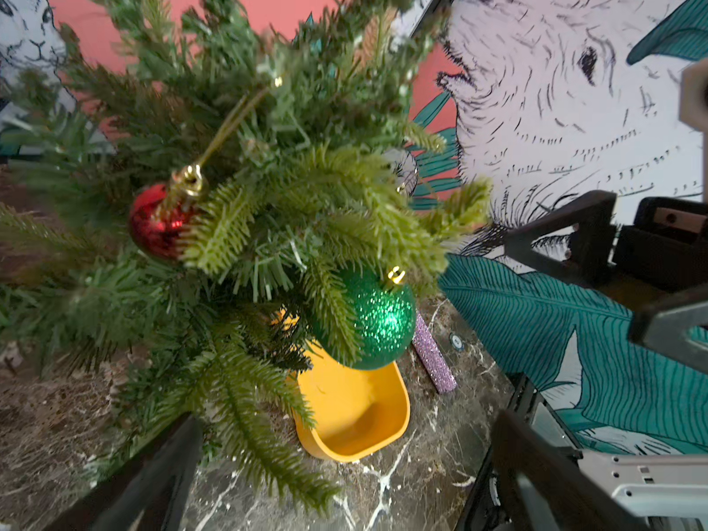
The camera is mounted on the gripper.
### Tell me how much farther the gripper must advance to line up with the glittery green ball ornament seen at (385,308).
approx. 0.056 metres

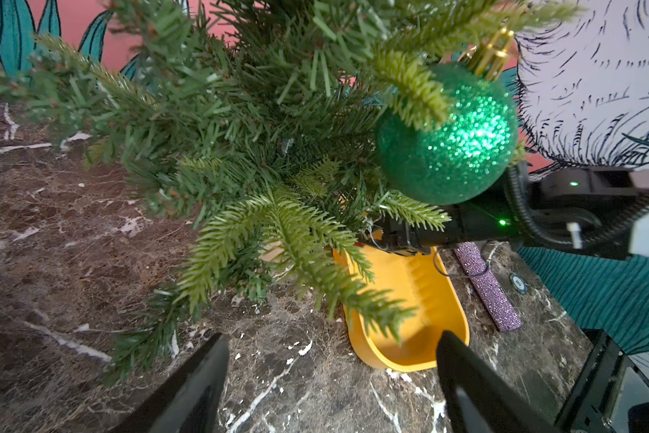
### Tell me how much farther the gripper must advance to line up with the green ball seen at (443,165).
approx. 0.028 metres

